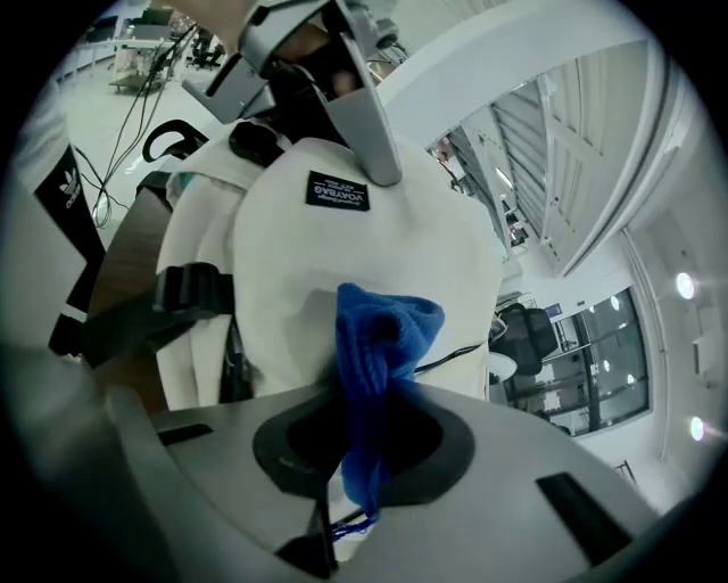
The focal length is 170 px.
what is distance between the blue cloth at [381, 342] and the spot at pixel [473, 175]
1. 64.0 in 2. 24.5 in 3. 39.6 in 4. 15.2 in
1. 64.0 in
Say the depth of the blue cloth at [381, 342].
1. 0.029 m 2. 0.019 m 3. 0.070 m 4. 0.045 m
3. 0.070 m
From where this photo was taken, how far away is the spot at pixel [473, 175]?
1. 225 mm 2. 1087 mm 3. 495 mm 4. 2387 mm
2. 1087 mm
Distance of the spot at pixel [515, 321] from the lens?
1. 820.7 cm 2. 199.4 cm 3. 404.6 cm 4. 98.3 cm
4. 98.3 cm
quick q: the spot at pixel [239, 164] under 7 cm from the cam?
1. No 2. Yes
1. No
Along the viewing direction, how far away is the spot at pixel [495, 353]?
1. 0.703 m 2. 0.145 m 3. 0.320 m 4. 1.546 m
1. 0.703 m
